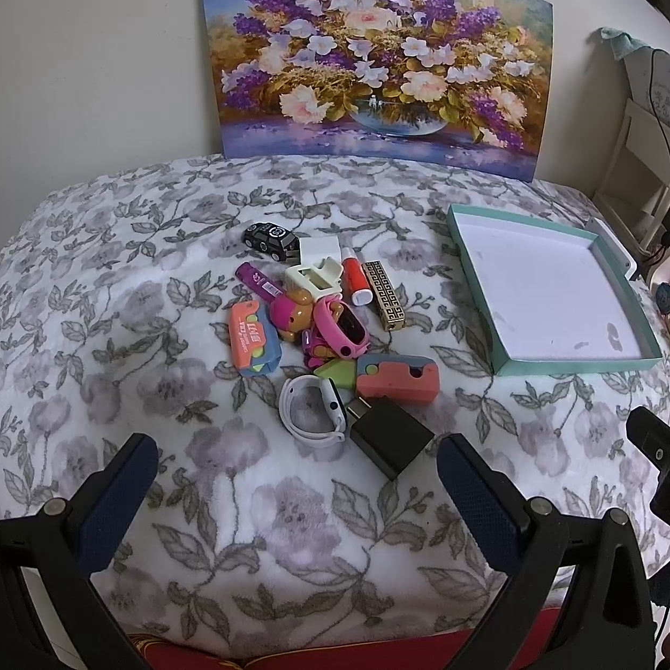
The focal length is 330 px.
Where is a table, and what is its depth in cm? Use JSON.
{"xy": [83, 306], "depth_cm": 35.0}
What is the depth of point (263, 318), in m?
0.30
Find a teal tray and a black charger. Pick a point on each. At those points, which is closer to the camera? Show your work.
Teal tray: pixel (474, 273), depth ~ 29.8 cm
Black charger: pixel (388, 437), depth ~ 22.1 cm
Depths: 22.1 < 29.8
Answer: black charger
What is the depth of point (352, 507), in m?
0.22
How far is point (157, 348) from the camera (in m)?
0.31
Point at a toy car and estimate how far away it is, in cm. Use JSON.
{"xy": [271, 238], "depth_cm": 34.9}
